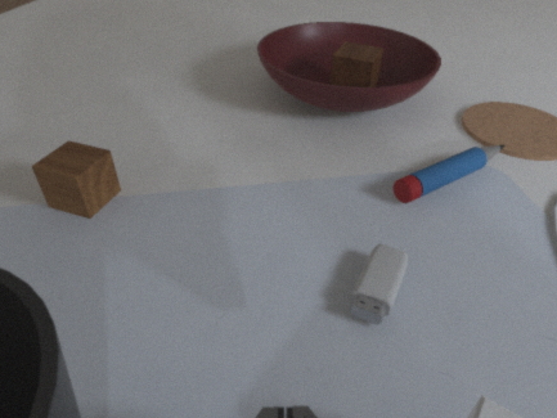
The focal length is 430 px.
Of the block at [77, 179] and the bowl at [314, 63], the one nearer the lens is the block.
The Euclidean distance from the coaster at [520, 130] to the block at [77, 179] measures 32.4 centimeters.
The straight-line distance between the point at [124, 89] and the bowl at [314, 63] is 18.0 centimeters.
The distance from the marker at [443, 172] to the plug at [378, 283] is 10.7 centimeters.
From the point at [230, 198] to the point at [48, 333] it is 19.2 centimeters.
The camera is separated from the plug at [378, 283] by 20.8 centimeters.
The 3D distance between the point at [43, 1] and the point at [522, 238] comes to 64.4 centimeters.
